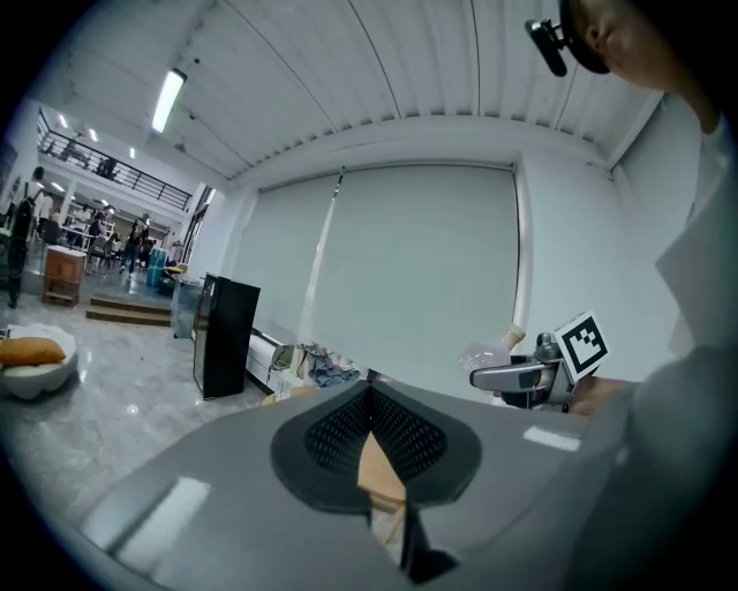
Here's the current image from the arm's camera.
Would you say point column 336, row 211 or point column 356, row 307 is farther from the camera?
Answer: Point column 336, row 211 is farther.
Judging by depth only, is point column 273, row 282 nearer to the viewer than point column 360, row 271?
Answer: no
Estimate how far point column 336, row 211 lies from point column 377, row 364 in the physical scene.
Answer: 153 centimeters or so.
Please tell me the depth of point column 324, row 305 as seen from the camera.
Answer: Close to 159 centimeters.
Please report the distance between the lens and point column 502, row 242.
Answer: Roughly 107 centimeters.
How far are point column 360, row 271 and point column 273, row 282 from each other?
Answer: The distance is about 114 centimeters.
how far is point column 502, row 242 from point column 324, row 305 in real life
Answer: It comes to 156 centimeters.
